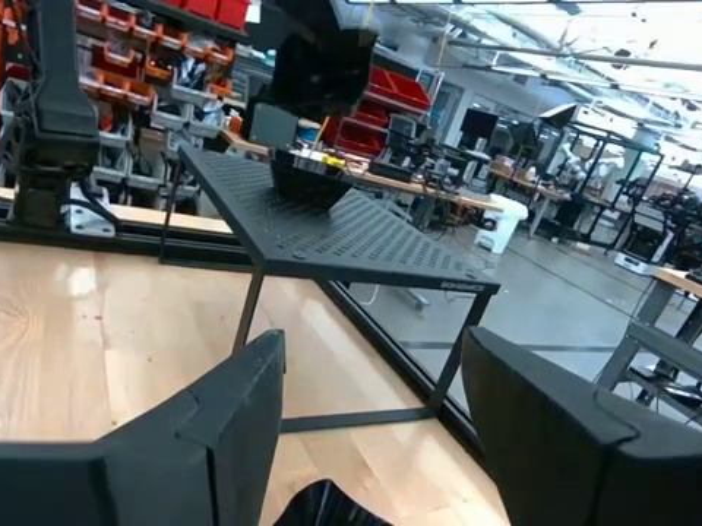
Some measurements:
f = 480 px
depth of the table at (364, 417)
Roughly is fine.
The depth of the table at (364, 417) is 44 centimetres.
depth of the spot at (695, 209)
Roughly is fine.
The depth of the spot at (695, 209) is 457 centimetres.
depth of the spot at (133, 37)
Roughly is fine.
The depth of the spot at (133, 37) is 187 centimetres.
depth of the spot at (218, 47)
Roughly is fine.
The depth of the spot at (218, 47) is 204 centimetres.
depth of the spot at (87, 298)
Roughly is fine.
The depth of the spot at (87, 298) is 47 centimetres.
